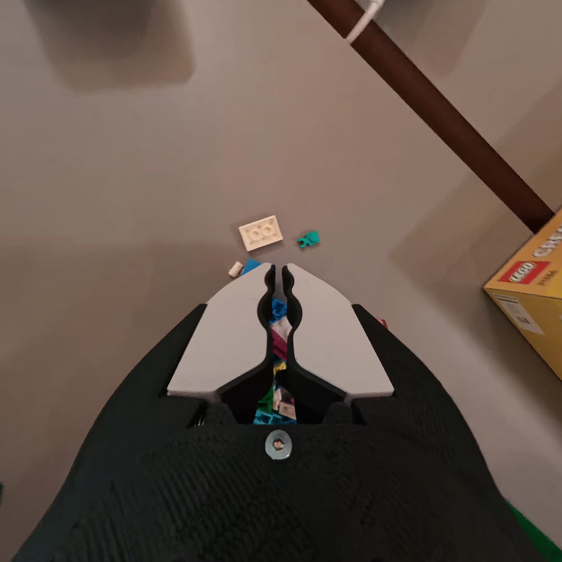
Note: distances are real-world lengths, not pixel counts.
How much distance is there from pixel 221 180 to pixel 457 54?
174 millimetres

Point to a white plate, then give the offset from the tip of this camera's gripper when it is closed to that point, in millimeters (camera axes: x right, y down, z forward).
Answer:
(260, 232), offset (-13, -23, 8)

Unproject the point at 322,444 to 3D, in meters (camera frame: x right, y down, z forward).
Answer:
(0.009, 0.035, 0.050)

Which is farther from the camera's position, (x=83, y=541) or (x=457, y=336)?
(x=457, y=336)

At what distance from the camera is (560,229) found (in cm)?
16.1

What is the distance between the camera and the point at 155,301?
0.507 feet

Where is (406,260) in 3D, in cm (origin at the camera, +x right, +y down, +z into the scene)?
(8.9, -1.4, 16.7)

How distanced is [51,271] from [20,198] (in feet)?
0.149

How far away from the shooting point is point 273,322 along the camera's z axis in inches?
6.16

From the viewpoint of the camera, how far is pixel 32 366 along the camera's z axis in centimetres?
15.1

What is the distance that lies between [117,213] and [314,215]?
12.4 cm

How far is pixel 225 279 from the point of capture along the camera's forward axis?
157 millimetres

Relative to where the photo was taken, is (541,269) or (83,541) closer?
(83,541)

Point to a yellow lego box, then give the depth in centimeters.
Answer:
(532,291), 14.2 centimeters

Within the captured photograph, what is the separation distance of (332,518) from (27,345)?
0.202 metres

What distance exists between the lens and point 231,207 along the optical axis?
0.152 metres

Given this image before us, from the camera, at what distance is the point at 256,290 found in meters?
0.103

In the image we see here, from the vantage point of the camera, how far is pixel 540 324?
156mm

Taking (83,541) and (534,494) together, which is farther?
(534,494)
